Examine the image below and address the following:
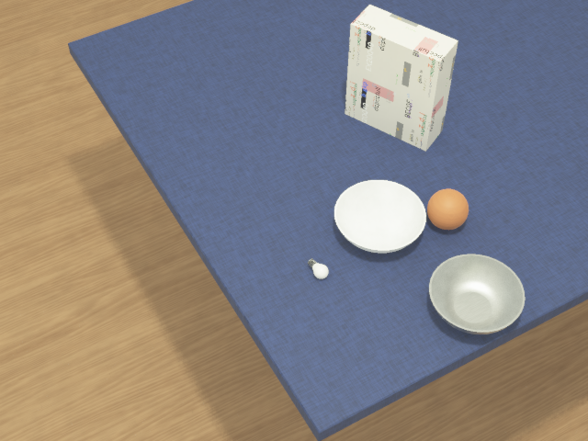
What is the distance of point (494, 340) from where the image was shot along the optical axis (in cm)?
143.9

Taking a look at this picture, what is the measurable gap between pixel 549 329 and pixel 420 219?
0.784m

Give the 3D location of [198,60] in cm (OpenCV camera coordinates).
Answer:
(-18.2, -30.6, 183.2)

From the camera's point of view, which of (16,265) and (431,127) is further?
(16,265)

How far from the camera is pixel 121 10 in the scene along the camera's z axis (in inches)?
114.15

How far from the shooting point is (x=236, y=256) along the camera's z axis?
1534mm

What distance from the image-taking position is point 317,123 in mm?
1726

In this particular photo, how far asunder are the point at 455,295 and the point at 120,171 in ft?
4.082

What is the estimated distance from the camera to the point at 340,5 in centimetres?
193.8

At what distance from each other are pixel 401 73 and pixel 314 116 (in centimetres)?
21.1

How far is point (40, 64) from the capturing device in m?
2.743

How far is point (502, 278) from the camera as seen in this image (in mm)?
1478

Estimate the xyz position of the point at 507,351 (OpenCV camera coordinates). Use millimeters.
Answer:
(478, 293, 2146)

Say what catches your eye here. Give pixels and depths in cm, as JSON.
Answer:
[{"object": "bulb", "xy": [318, 269], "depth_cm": 149.2}, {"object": "bowl", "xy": [476, 294], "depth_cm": 148.5}]

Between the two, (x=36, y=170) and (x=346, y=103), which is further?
(x=36, y=170)

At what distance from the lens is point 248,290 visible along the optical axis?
1492 mm

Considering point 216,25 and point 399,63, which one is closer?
point 399,63

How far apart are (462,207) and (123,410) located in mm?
923
